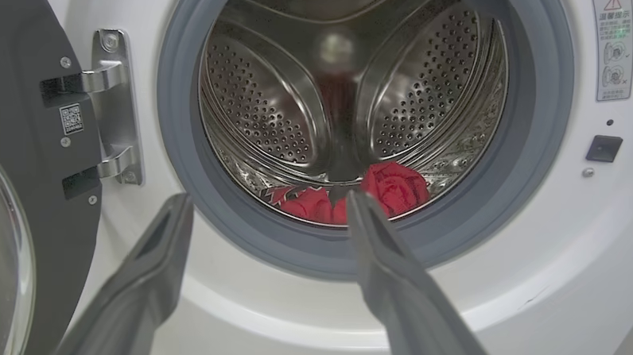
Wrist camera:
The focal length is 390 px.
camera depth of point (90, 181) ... 12 inches
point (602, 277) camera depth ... 15 inches
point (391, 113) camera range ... 29 inches
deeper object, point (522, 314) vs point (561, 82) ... point (522, 314)
